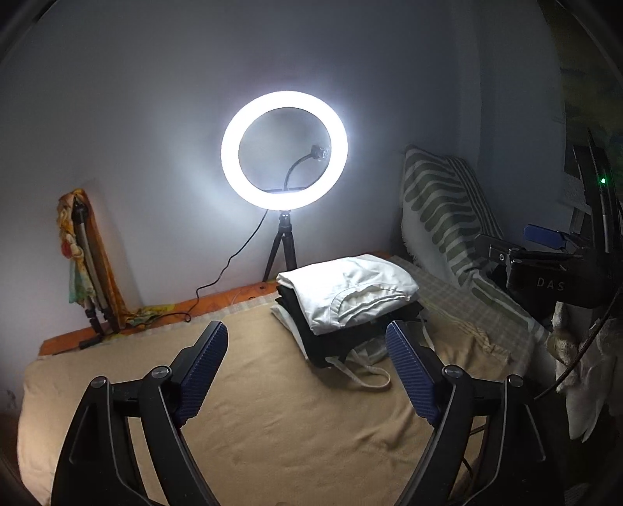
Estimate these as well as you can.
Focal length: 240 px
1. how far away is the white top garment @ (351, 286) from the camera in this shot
43.5 centimetres
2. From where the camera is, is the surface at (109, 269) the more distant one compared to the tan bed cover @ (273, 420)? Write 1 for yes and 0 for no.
1
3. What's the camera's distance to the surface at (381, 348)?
38.6 centimetres
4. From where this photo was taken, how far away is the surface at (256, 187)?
44.6 centimetres
